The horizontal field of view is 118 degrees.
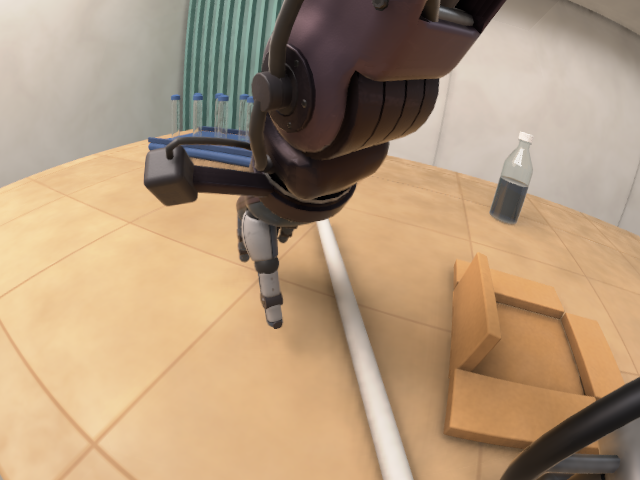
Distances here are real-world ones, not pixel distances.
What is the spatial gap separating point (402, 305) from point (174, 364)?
0.769 ft

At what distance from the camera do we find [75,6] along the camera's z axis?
33.35 inches

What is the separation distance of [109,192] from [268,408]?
54.4cm

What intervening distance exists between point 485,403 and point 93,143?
1857 mm

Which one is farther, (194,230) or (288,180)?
(194,230)

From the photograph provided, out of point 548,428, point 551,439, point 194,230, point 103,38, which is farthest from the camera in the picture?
point 103,38

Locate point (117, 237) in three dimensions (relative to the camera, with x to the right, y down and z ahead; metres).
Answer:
(-0.289, -0.004, 0.376)

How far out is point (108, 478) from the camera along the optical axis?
0.122 m

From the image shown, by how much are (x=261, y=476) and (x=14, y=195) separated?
2.593 feet

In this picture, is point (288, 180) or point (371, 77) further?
point (288, 180)

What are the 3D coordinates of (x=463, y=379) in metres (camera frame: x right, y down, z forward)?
(0.116, 0.113, 0.215)

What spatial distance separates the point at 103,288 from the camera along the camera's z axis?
0.923 ft

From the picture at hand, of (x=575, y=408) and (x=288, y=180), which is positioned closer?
(x=288, y=180)

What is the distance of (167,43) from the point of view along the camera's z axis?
150.3 centimetres

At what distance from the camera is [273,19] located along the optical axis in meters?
1.357

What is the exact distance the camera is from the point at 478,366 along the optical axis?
24.4 cm

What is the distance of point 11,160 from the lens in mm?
865

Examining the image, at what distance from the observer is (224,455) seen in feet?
0.527

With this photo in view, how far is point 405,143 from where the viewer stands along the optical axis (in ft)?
5.223

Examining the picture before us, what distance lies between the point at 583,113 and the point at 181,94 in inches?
96.35

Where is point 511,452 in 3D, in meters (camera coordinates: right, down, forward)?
(0.147, 0.163, 0.165)

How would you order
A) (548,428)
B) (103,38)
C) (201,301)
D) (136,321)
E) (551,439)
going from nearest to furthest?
(551,439), (548,428), (136,321), (201,301), (103,38)

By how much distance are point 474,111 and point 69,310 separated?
172.3 centimetres
